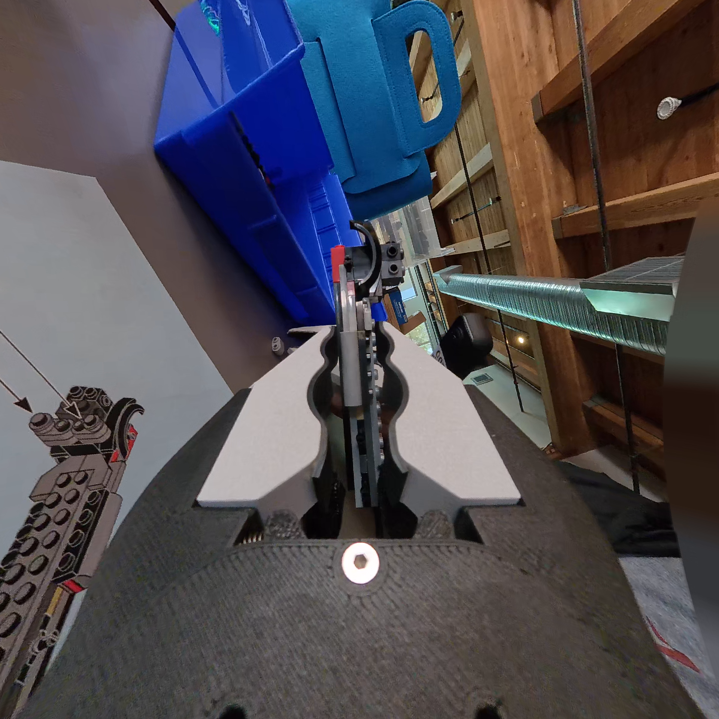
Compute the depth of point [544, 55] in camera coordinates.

roughly 3.06 m

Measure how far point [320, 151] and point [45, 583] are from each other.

roughly 0.52 m

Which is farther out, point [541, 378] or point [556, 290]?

point [541, 378]

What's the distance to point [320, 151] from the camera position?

roughly 0.44 m

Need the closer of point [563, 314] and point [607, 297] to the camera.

point [607, 297]

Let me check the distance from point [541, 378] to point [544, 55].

roughly 3.64 m

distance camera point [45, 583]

roughly 0.07 m

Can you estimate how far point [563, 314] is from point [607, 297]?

roughly 0.73 m

